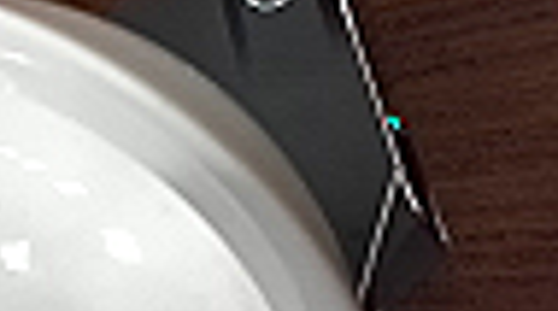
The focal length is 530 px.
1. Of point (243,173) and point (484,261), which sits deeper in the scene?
point (484,261)
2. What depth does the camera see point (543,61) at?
approximately 67.1 centimeters
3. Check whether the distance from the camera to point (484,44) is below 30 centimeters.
no
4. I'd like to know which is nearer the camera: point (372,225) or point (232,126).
point (232,126)
